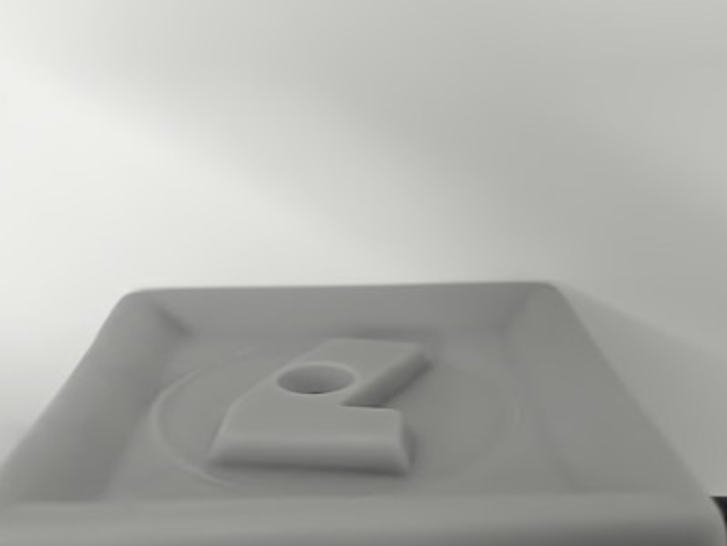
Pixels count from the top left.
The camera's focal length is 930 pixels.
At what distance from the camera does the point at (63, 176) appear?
Approximately 11.2cm.
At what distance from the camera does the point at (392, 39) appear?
Approximately 10.8cm.
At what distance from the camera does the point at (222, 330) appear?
Approximately 11.0cm.
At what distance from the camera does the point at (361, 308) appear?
Approximately 11.4cm.
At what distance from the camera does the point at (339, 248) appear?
Approximately 11.5cm.
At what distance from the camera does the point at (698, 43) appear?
Approximately 10.8cm.
